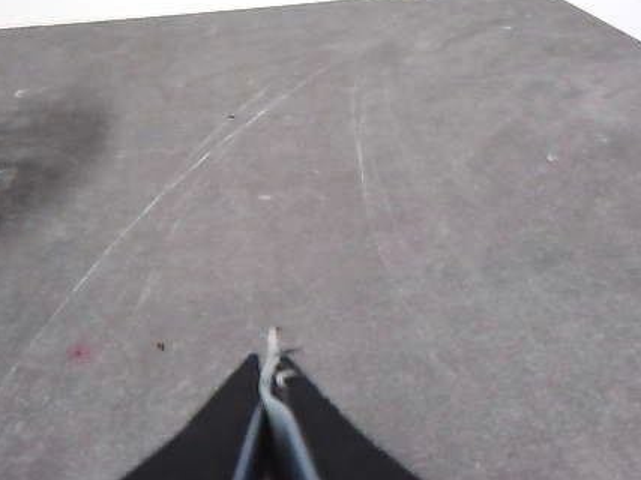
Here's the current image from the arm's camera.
Query: Would pixel <361, 450> be farther from the viewpoint than pixel <303, 356>? Format: JSON
Result: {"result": false}
Query: What distance is pixel <491, 27> from the camera at (cm)? Format: JSON
Result: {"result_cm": 67.5}
Query: Pixel <315, 333> or pixel <150, 120>: which one is farther away from the camera? Format: JSON
Result: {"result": "pixel <150, 120>"}
Query: Give the depth of pixel <11, 197> relative to the camera. Give it in cm. Format: JSON
Result: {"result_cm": 41.1}
Query: Tell me the distance from the viewpoint to pixel <3, 318>. Give it in cm. Format: JSON
Result: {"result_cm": 31.6}
